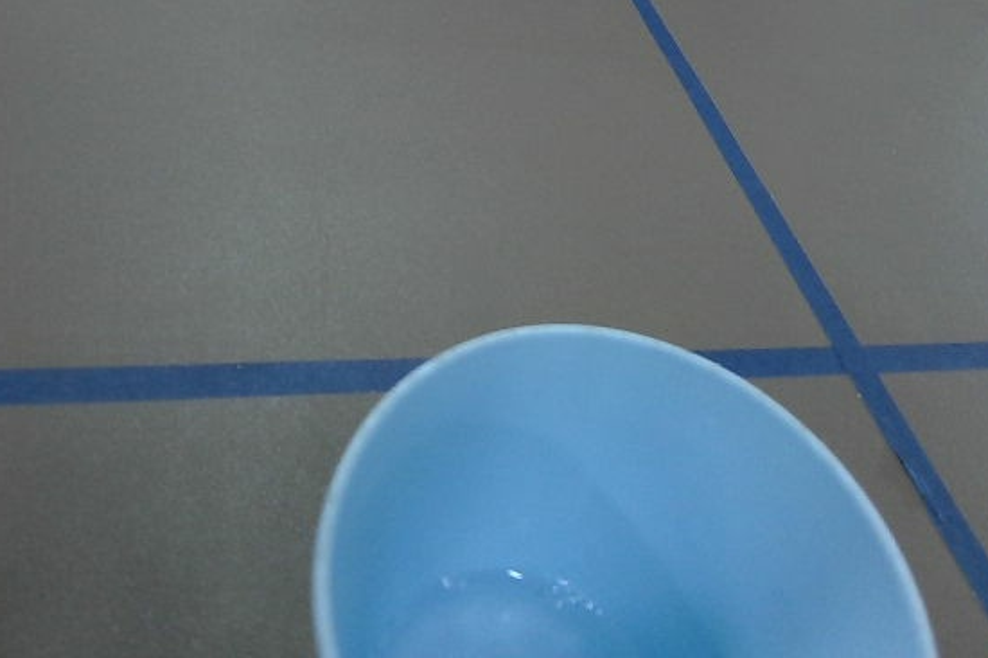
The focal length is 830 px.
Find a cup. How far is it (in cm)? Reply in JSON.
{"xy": [568, 491], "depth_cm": 15.4}
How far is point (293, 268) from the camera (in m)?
0.24
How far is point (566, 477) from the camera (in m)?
0.15
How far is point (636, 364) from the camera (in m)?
0.13
